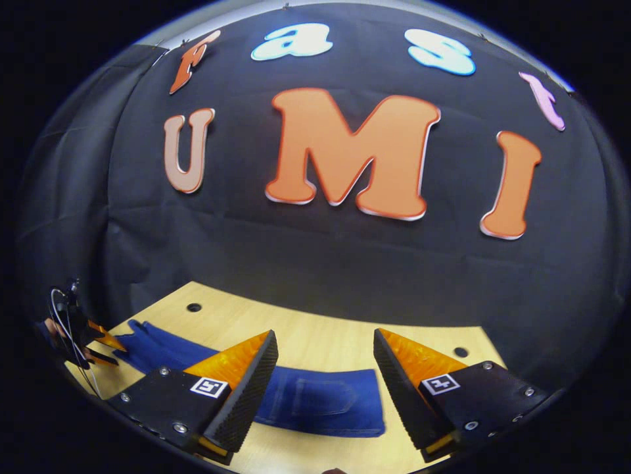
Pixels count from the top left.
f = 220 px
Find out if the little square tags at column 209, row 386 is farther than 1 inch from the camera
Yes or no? yes
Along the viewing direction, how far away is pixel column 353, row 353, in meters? 0.503 meters.
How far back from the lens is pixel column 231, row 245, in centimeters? I'd estimate 63.8 centimeters.
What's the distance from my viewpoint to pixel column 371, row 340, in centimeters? Roughly 56.2 centimeters from the viewpoint.
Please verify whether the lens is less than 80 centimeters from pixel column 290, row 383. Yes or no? yes
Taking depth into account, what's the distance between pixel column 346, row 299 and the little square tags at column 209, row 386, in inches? roughly 23.1 inches
